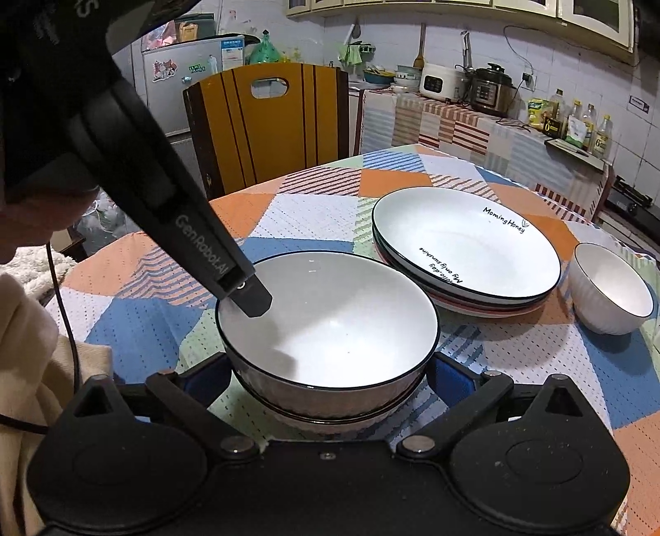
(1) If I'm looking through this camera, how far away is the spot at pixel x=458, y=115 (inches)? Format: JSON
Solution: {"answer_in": 46.3}
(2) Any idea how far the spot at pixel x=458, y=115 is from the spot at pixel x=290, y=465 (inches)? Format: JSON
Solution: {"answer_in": 59.7}
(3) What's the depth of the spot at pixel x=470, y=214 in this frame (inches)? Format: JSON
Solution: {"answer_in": 13.5}
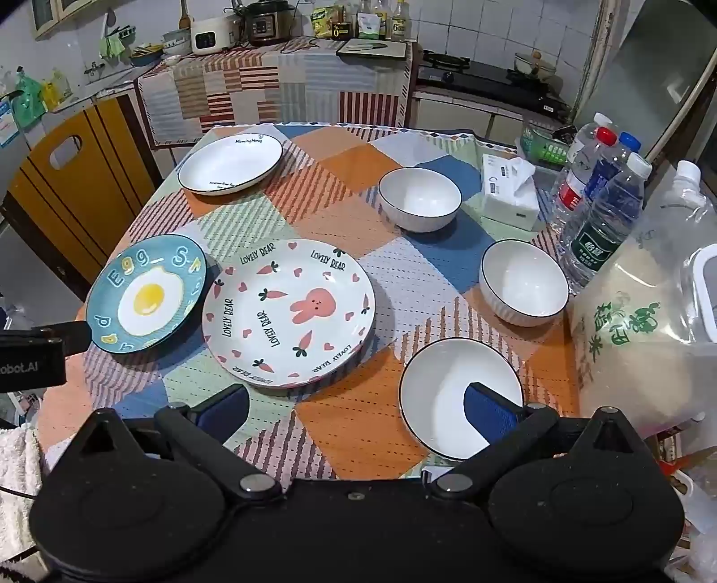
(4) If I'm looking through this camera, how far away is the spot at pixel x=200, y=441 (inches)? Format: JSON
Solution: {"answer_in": 2.7}
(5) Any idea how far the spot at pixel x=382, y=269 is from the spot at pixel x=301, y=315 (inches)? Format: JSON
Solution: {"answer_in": 5.0}
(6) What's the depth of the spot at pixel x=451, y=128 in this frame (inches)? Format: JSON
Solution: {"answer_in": 50.4}
